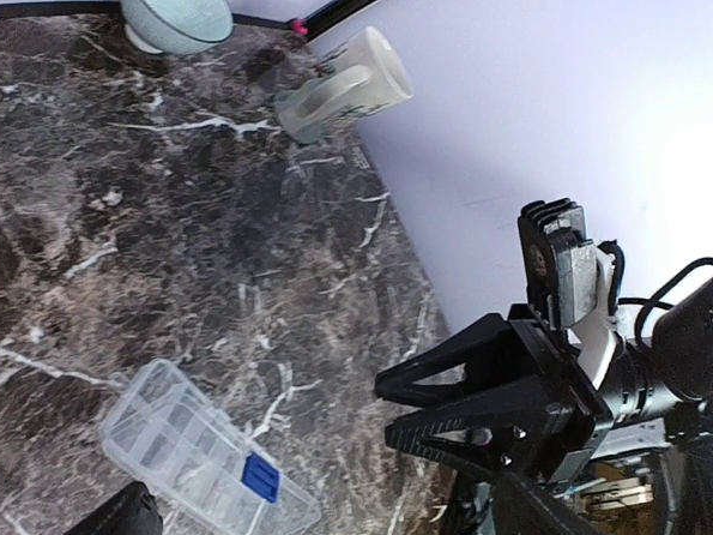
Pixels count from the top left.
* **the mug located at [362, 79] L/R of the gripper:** Right.
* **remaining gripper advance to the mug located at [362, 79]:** 338 mm.
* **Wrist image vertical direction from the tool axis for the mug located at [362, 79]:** Up.
